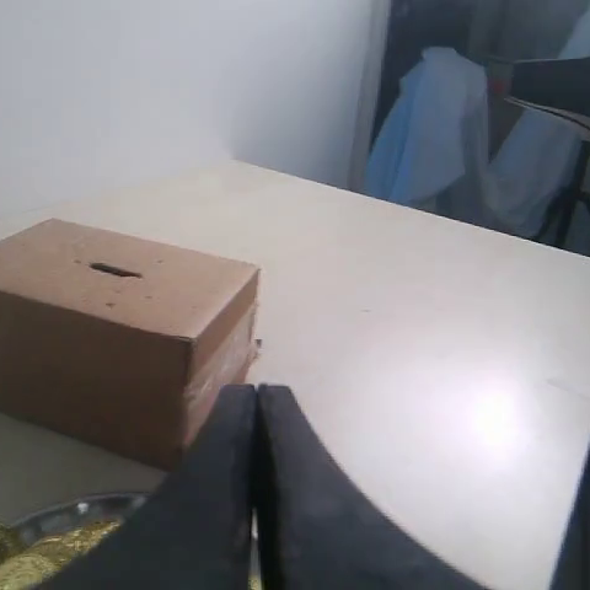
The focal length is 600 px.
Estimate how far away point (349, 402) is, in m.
0.493
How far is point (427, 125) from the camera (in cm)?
154.8
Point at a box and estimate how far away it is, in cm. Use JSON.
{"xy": [101, 337], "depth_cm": 37.7}
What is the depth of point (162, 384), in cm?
37.4
